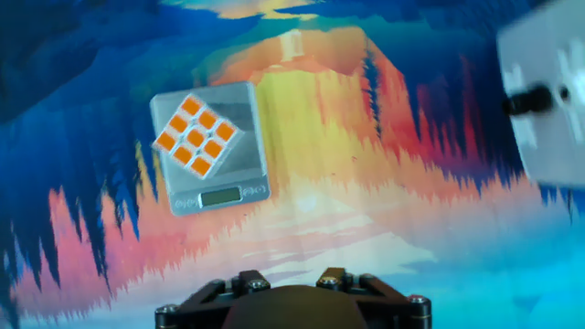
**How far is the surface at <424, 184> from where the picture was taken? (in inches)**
Approx. 17.8 inches.

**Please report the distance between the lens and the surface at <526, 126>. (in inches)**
Approx. 16.8 inches.

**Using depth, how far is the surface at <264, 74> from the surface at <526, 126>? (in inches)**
Approx. 10.9 inches.

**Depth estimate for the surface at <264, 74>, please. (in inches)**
Approx. 17.6 inches.

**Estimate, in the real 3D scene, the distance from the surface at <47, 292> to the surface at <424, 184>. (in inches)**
Approx. 17.0 inches.

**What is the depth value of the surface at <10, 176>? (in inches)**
Approx. 17.6 inches.

